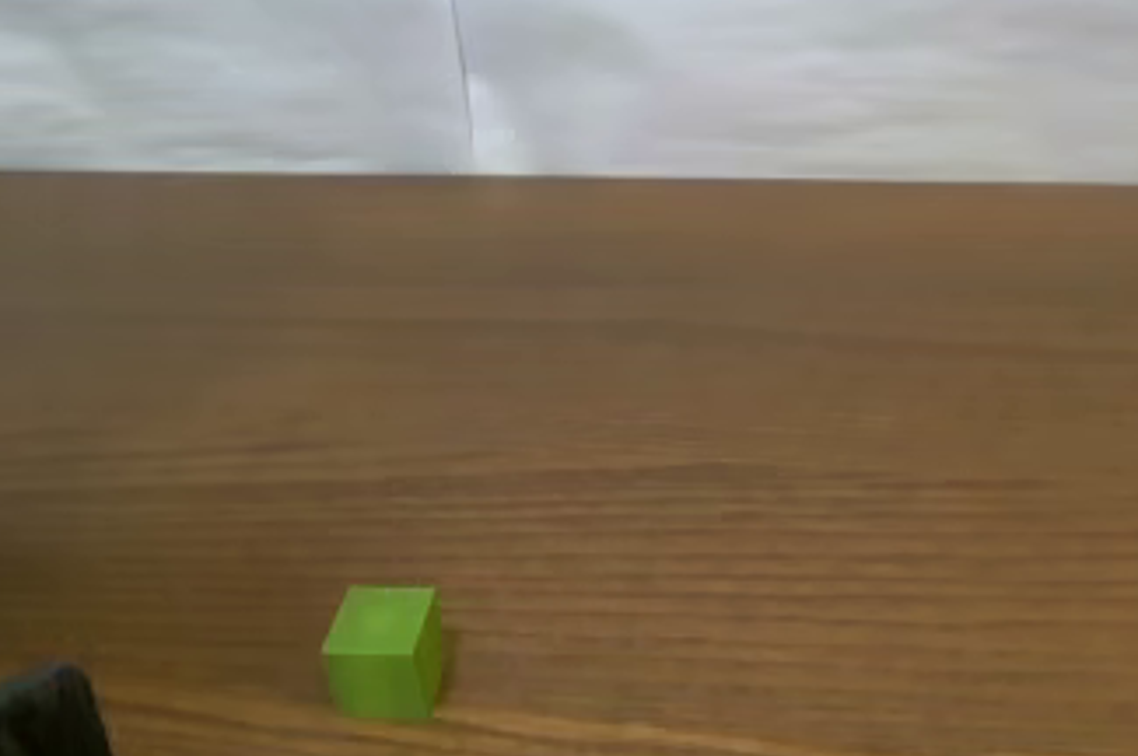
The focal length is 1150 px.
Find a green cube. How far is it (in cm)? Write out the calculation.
Position in the image: (383, 649)
Edges: (383, 586), (383, 719)
Apparent size = 719 - 586 = 133 px
Actual size ≈ 3.8 cm
Depth = focal length × actual size / apparent size = 1150 × 3.8 / 133 = 32.9 cm
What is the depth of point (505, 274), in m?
0.567
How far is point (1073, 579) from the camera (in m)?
0.364
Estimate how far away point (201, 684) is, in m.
0.345
